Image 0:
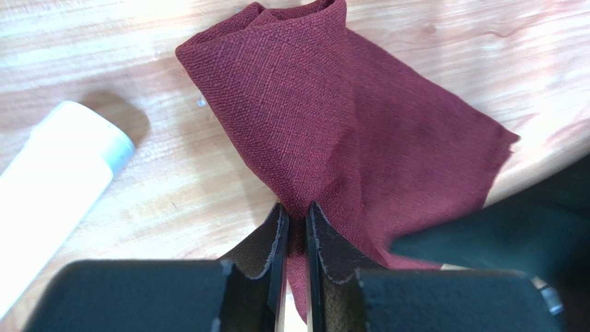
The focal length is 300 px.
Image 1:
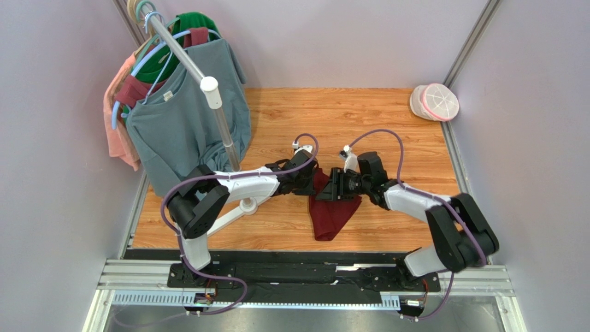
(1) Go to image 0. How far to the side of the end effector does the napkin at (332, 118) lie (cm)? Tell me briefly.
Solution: Probably 1.6 cm right.
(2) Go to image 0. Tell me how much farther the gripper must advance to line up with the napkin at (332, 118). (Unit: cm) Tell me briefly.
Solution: 2.3 cm more.
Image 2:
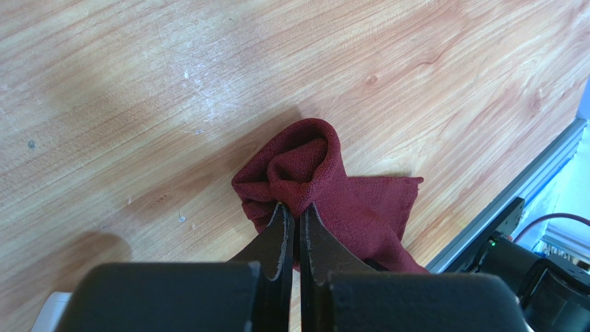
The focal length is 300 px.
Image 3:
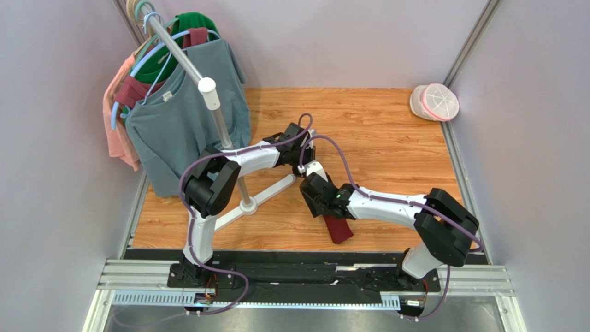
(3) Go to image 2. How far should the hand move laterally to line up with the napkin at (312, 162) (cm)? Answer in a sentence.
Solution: I'd say 0.7 cm right.
